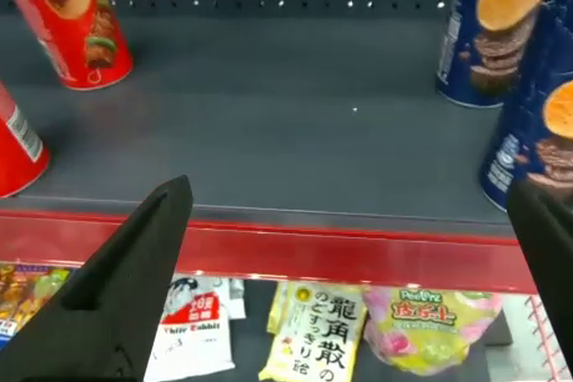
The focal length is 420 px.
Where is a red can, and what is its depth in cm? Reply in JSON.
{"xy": [65, 5], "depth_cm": 32.2}
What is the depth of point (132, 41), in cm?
44.7
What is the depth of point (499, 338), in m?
1.090
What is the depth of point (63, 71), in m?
0.368
